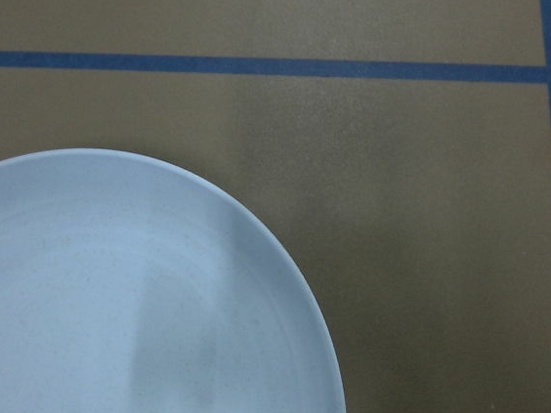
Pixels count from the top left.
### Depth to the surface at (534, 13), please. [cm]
~24.0cm

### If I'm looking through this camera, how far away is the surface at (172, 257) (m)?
~0.207m

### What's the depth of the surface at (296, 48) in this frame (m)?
~0.242m

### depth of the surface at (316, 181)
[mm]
~221mm

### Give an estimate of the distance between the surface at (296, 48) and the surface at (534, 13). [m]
~0.128m

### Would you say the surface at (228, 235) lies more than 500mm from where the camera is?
no

